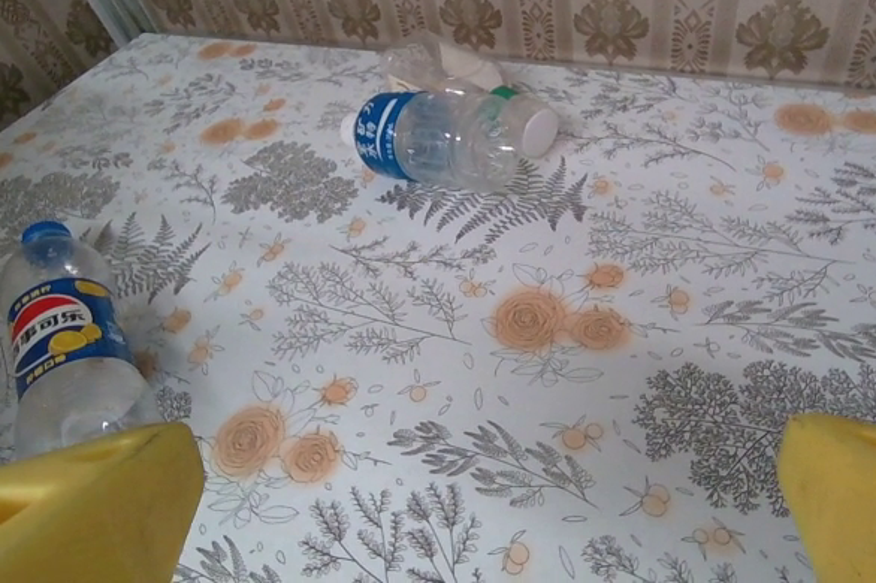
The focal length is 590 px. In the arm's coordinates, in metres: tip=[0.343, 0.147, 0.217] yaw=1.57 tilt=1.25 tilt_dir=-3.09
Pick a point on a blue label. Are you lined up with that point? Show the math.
Blue label: at (62, 322)
Spot straight below the gripper: below the picture
Error right in the picture ≈ -0.262 m
Error up in the picture ≈ 0.157 m
Picture right, in the arm's axes = (cos(yaw), sin(yaw)) = (cos(1.57), sin(1.57)) = (0.001, 1.000)
Picture up, in the arm's axes = (-sin(yaw), cos(yaw)) = (-1.000, 0.001)
Move = error right * picture right + error up * picture up = -0.262 * (0.001, 1.000) + 0.157 * (-1.000, 0.001) = (-0.157, -0.262) m
Goal = tip + move = (0.343, 0.147) + (-0.157, -0.262) = (0.186, -0.115) m
Length of the move = sqrt((-0.157)^2 + (-0.262)^2) = 0.305 m
Lined up (within 0.02 m)? 0.305 >= 0.02, so no
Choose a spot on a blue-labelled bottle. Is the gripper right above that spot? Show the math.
Blue-labelled bottle: at (467, 141)
Spot straight below the gripper: below the picture
Error right in the picture ≈ -0.030 m
Error up in the picture ≈ 0.271 m
Picture right, in the arm's axes = (cos(yaw), sin(yaw)) = (cos(1.57), sin(1.57)) = (0.001, 1.000)
Picture up, in the arm's axes = (-sin(yaw), cos(yaw)) = (-1.000, 0.001)
Move = error right * picture right + error up * picture up = -0.030 * (0.001, 1.000) + 0.271 * (-1.000, 0.001) = (-0.271, -0.030) m
Goal = tip + move = (0.343, 0.147) + (-0.271, -0.030) = (0.072, 0.117) m
Length of the move = sqrt((-0.271)^2 + (-0.030)^2) = 0.273 m
Lined up (within 0.02 m)? 0.273 >= 0.02, so no
